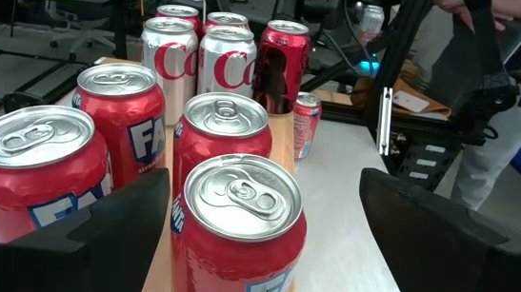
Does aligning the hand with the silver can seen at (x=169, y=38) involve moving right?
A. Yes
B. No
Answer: B. No
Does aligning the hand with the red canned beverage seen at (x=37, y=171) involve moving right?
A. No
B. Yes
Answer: A. No
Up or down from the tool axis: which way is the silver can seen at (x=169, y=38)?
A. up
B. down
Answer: A. up
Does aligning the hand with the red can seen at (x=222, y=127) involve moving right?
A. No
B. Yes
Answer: A. No
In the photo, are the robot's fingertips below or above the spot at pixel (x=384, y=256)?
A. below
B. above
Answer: B. above
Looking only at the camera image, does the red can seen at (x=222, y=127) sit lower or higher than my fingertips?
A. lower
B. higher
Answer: B. higher
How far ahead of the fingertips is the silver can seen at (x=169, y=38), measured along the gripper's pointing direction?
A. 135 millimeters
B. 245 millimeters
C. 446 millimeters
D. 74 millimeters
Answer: B. 245 millimeters
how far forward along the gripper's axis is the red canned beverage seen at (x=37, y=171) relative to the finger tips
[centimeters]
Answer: 2.9 centimeters
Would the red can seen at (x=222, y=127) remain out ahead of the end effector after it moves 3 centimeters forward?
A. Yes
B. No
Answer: A. Yes
